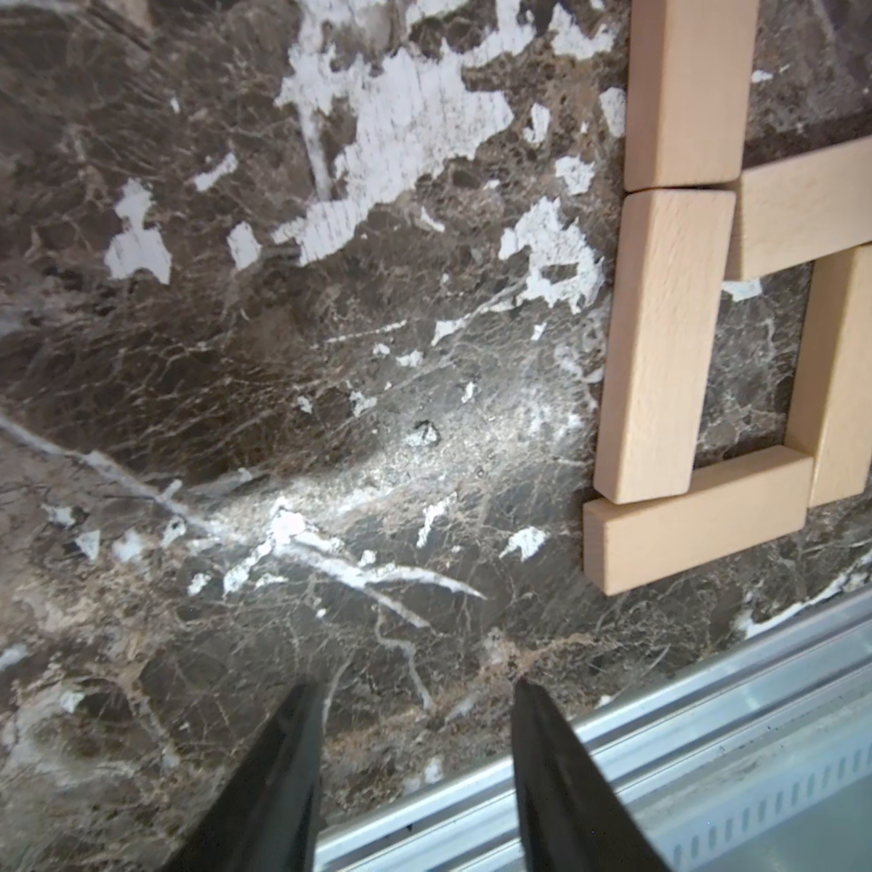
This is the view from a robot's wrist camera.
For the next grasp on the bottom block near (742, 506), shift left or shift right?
right
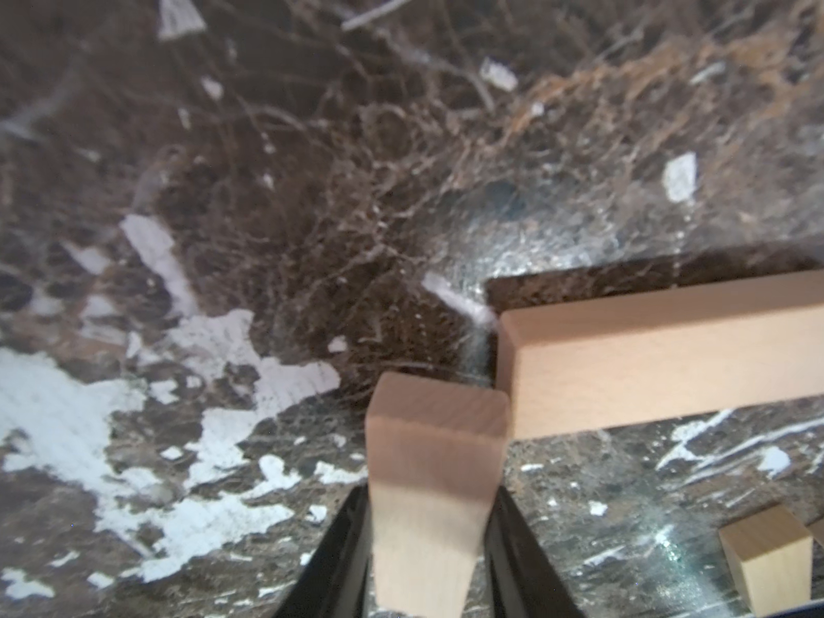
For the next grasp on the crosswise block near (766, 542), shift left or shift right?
right
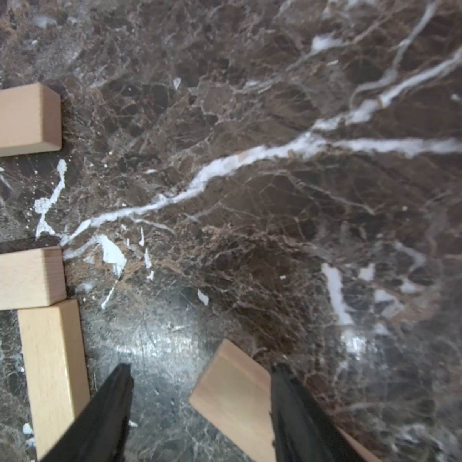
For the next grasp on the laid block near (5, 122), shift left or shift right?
left
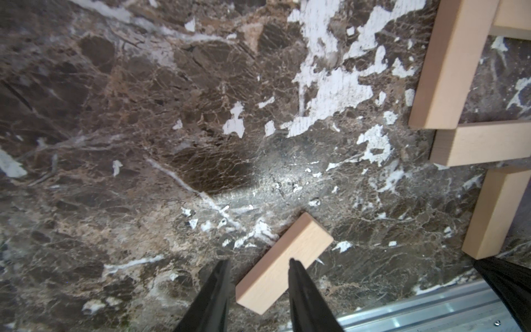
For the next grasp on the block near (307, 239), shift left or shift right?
right
